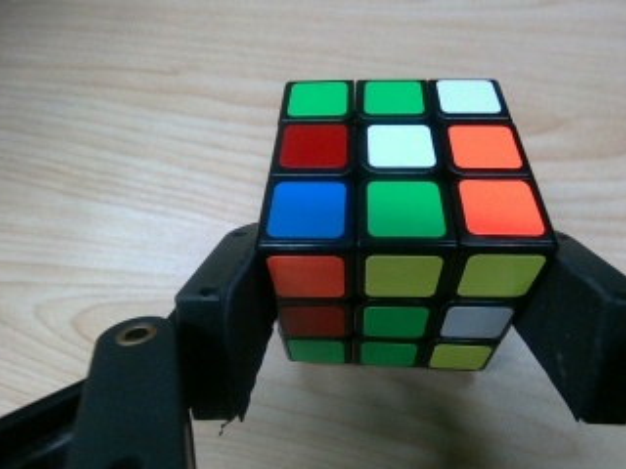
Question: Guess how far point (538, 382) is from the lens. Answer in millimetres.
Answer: 117 mm

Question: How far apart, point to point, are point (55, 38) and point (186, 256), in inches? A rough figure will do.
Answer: 7 in

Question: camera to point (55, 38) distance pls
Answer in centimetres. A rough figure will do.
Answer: 25 cm

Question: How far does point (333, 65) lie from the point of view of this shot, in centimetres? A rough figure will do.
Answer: 21 cm

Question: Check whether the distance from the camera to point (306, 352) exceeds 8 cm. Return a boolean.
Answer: True

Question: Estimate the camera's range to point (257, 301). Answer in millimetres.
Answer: 81 mm

